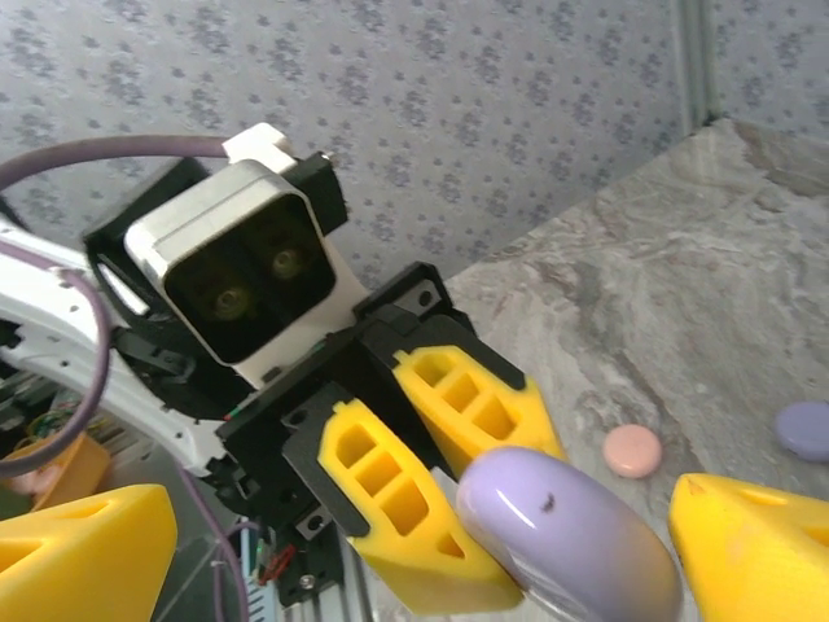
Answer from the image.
If you want to line up with the lilac disc at (x=801, y=426), is it a left or a right move?
A: right B: left
A
fingertips to the lilac disc at (x=801, y=426), forward component along the tool axis only?
A: 0.503 meters B: 0.174 meters C: 0.248 meters D: 0.353 meters
C
